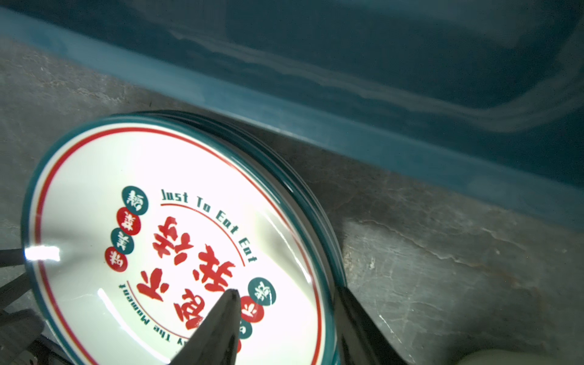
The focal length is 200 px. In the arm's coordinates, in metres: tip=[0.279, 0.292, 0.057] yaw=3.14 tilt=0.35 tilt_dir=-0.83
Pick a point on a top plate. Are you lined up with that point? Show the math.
Top plate: pixel (157, 223)
Where the gripper would land: (286, 285)
Error right in the picture ≈ -0.086 m
Error up in the picture ≈ 0.018 m
Picture right, in the arm's axes = (cos(yaw), sin(yaw)) = (cos(3.14), sin(3.14)) = (-1.000, 0.002)
Picture up, in the arm's axes = (-sin(yaw), cos(yaw)) = (-0.002, -1.000)
Move = error right × picture right + error up × picture up = -0.086 × (-1.000, 0.002) + 0.018 × (-0.002, -1.000) = (0.086, -0.018) m
Goal = tip + move = (0.279, 0.292) + (0.086, -0.018) = (0.365, 0.274) m
Length of the move = √(0.086² + (-0.018)²) = 0.088 m
Lined up (within 0.02 m)? 0.088 ≥ 0.02, so no
